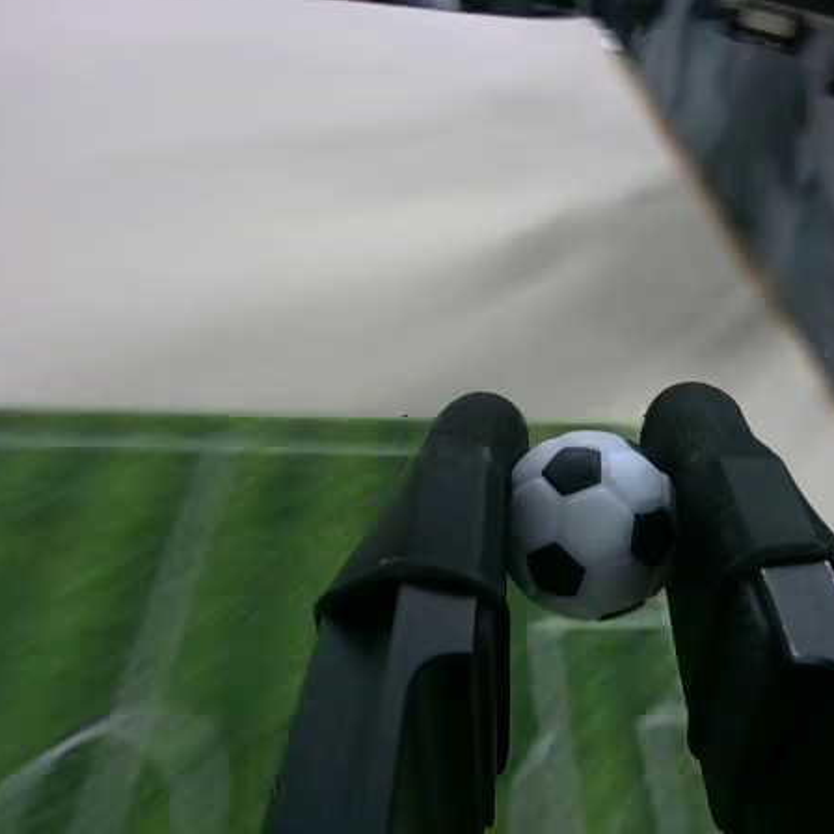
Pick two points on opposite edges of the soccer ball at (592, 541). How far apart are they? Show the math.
Real size ≈ 2.1 cm
Endpoints: (592, 430), (592, 620)
Size in the image = 620 − 430 = 190 px
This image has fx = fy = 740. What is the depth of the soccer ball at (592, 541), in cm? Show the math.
Depth = focal length × real size / size in the image = 740 × 2.1 / 190 = 8.2 cm
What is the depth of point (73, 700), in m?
0.132
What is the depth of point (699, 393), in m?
0.093
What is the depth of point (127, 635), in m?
0.143
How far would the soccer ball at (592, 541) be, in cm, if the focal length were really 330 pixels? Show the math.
Depth = focal length × real size / size in the image = 330 × 2.1 / 190 = 3.6 cm
